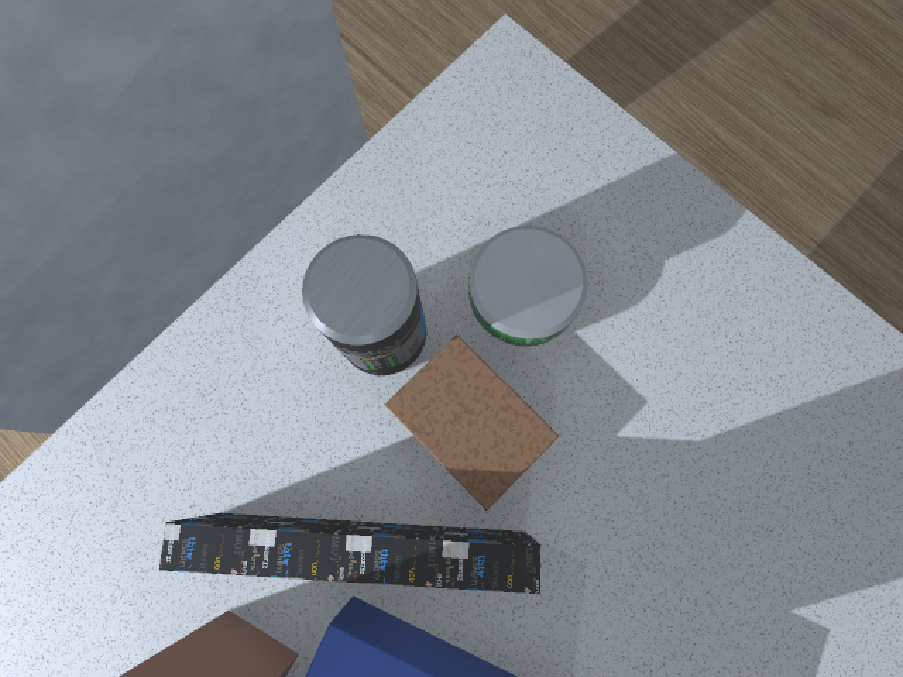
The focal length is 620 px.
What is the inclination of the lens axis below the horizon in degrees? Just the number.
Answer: 78
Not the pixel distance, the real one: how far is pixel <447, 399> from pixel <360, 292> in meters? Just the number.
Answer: 0.111
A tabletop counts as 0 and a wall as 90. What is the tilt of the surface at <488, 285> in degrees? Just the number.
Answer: 0
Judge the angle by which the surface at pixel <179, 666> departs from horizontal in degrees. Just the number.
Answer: 90
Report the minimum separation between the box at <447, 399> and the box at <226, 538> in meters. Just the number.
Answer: 0.014
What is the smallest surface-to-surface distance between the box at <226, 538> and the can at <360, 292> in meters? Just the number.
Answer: 0.105
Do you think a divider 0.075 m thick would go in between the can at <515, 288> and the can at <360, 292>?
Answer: No.
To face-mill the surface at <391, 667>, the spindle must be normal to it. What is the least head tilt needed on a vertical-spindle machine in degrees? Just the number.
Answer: 0
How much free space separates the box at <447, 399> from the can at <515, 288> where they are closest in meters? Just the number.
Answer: 0.022
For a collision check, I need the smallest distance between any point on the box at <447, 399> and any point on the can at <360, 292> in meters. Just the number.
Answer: 0.012
